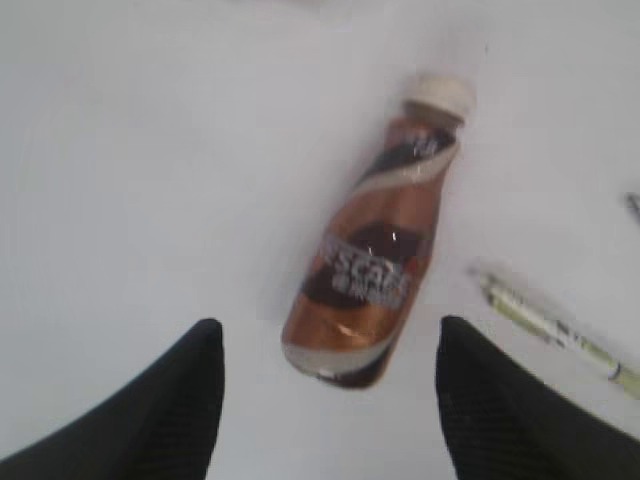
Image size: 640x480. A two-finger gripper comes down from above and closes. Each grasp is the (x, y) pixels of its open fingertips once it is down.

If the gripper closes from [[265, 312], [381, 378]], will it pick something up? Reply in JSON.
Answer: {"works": false, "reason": "off_balance"}

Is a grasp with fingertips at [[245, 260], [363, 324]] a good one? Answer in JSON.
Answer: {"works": false, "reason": "finger_hits_object"}

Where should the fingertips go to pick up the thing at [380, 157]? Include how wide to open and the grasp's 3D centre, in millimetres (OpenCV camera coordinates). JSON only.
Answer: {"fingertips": [[316, 199], [452, 255]], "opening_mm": 77, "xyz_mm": [33, 2, 258]}

